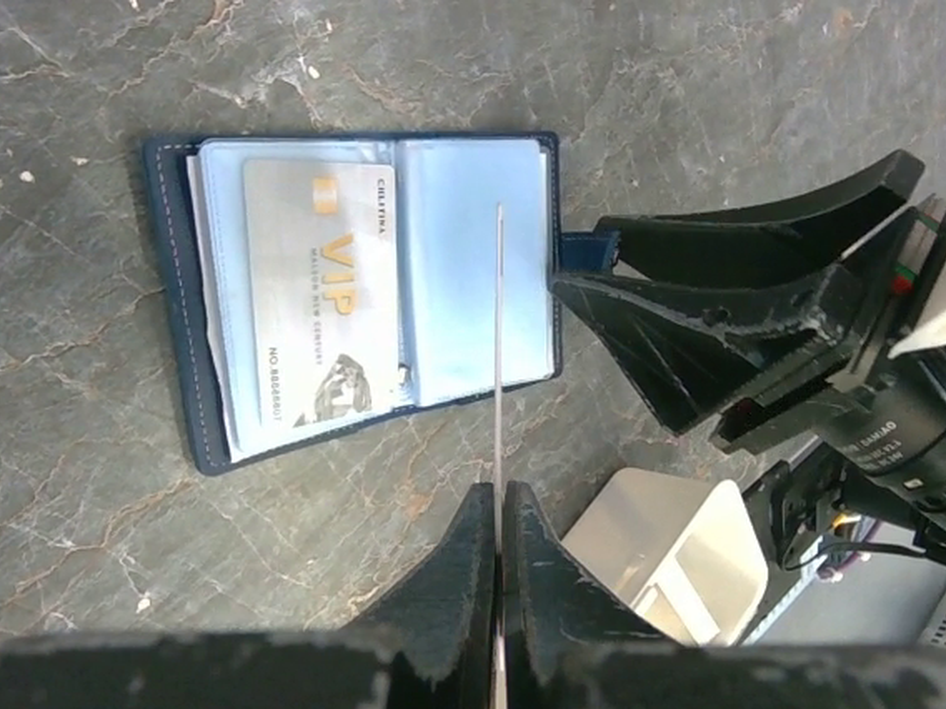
(1) What's the real length of the whitish VIP credit card, longest dimension?
A: 3.6 cm B: 5.5 cm C: 8.5 cm
Solution: C
(2) Give your best guess for how wide the wallet is.
A: 10.0 cm B: 6.3 cm C: 24.9 cm D: 15.8 cm
Solution: A
(3) Judging from the image, how far is the wallet @ (250, 192) from the whitish VIP credit card @ (323, 258)?
A: 1.5 cm B: 3.1 cm
Solution: B
